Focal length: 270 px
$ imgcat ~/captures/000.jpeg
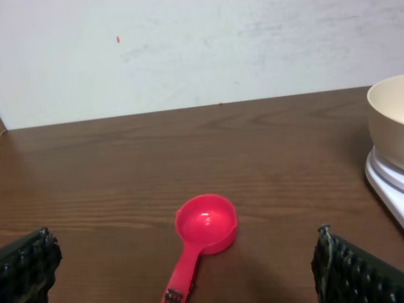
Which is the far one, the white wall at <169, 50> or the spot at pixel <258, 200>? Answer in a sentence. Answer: Ranking the white wall at <169, 50> and the spot at pixel <258, 200> by depth, the farther comes out as the white wall at <169, 50>.
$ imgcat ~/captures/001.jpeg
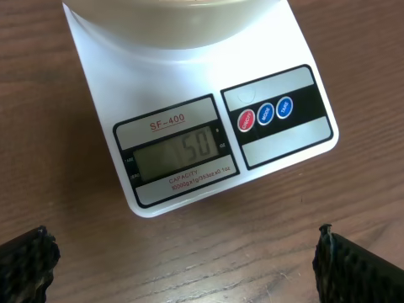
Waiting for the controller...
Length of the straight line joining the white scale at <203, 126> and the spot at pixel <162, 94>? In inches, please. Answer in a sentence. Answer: The white scale at <203, 126> and the spot at pixel <162, 94> sit about 1.3 inches from each other.
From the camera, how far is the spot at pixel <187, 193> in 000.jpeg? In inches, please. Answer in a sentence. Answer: The depth of the spot at pixel <187, 193> in 000.jpeg is 14.5 inches.
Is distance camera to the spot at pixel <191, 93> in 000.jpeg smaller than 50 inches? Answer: Yes
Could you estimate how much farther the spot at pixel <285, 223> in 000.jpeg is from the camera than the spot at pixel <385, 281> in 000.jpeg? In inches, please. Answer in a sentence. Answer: Measured from the camera, the spot at pixel <285, 223> in 000.jpeg sits behind the spot at pixel <385, 281> in 000.jpeg by 9.3 inches.
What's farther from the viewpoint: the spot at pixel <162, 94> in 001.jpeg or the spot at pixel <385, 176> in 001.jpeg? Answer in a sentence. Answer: When the spot at pixel <162, 94> in 001.jpeg and the spot at pixel <385, 176> in 001.jpeg are compared by camera distance, the farther is the spot at pixel <385, 176> in 001.jpeg.
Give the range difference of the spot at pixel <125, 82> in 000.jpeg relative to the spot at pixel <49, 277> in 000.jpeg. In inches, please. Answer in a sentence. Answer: The front-to-back separation from the spot at pixel <49, 277> in 000.jpeg back to the spot at pixel <125, 82> in 000.jpeg is 19.9 inches.
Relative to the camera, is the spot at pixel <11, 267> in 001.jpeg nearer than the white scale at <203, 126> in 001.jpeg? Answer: Yes
